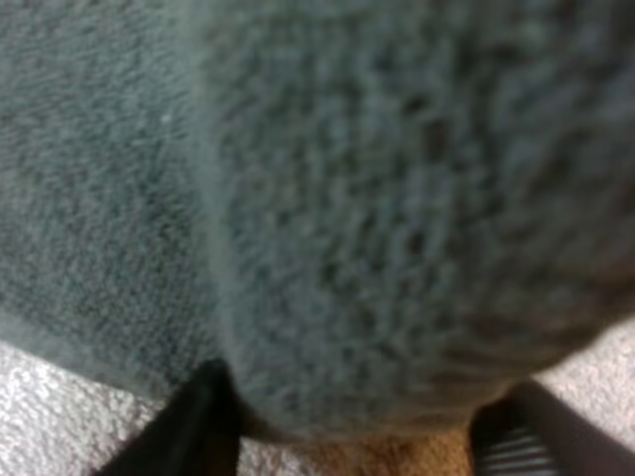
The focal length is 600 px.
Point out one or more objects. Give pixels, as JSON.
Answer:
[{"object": "towel", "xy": [397, 219]}]

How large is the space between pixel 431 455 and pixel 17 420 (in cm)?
8.2

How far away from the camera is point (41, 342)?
0.116 m

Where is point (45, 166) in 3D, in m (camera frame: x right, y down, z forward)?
(-0.051, -0.015, 0.110)

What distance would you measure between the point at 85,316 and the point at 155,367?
0.63 inches

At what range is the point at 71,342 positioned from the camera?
115 millimetres

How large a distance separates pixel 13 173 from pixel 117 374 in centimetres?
4.2

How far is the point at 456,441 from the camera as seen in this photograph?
4.65 inches

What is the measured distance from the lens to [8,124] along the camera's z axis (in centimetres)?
11.0

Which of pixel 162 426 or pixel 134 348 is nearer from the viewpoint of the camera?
pixel 162 426

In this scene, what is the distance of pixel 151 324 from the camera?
113mm

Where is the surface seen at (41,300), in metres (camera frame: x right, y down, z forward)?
(-0.054, 0.010, 0.114)

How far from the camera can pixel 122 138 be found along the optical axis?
10.9cm

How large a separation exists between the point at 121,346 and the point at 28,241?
0.084 feet

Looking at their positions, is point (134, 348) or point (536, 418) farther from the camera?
point (134, 348)

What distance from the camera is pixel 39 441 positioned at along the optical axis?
12.0cm

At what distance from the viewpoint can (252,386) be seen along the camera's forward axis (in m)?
0.099
